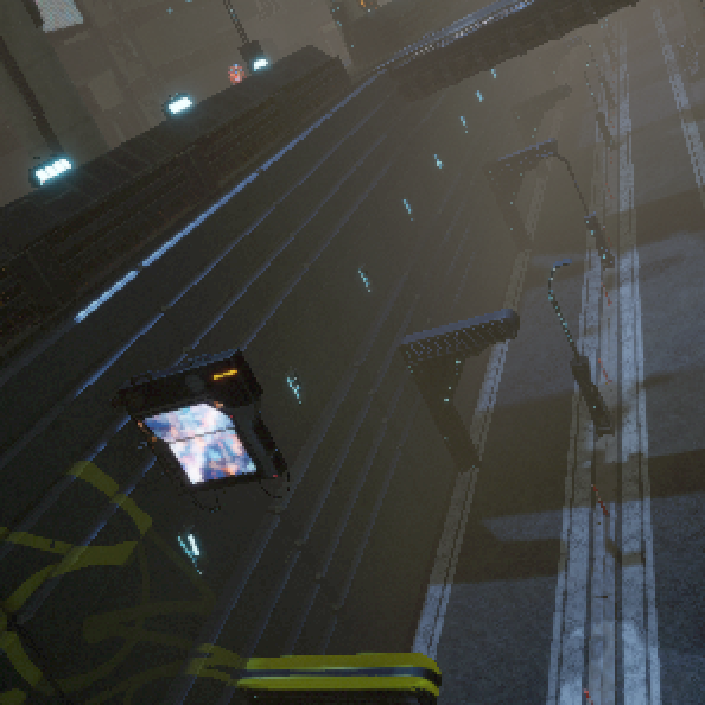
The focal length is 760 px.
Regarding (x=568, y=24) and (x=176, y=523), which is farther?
(x=568, y=24)

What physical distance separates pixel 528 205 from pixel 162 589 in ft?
125

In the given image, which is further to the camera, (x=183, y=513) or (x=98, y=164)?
(x=98, y=164)

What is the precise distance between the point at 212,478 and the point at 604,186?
3655 cm

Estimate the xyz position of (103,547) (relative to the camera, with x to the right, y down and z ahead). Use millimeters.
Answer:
(-3973, 3031, 11884)

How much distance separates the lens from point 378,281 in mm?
24330

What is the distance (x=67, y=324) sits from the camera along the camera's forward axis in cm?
1230

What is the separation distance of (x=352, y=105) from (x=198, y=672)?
18810 mm

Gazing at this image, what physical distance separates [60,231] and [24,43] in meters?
6.99

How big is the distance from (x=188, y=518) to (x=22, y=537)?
3.87m

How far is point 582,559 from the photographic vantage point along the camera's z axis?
20321mm

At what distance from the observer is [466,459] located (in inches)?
1003

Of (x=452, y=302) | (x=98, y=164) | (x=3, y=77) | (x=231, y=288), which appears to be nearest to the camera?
(x=98, y=164)

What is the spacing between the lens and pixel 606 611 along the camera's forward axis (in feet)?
61.1

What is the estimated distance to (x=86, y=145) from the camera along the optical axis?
18032 mm

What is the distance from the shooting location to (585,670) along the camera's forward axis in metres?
17.6

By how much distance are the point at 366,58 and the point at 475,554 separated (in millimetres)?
22943

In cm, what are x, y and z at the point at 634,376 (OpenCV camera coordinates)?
(905, 63, 2623)

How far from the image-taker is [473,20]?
28.0m

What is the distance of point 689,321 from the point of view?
27.7 metres

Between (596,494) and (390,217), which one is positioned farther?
(390,217)

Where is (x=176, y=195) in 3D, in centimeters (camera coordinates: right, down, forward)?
(-400, -357, 1655)

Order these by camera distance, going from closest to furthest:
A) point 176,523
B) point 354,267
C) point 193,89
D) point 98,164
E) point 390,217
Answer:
point 176,523 → point 98,164 → point 354,267 → point 390,217 → point 193,89
